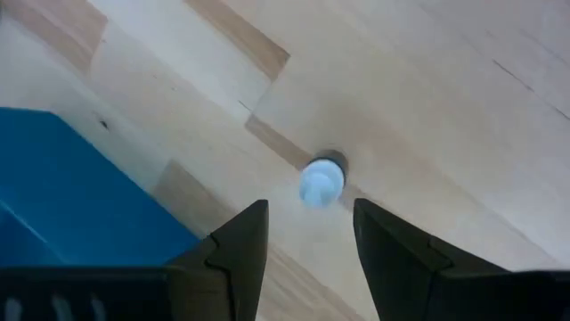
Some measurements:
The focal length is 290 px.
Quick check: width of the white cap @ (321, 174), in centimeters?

1.8 cm

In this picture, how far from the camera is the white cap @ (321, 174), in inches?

4.7 in

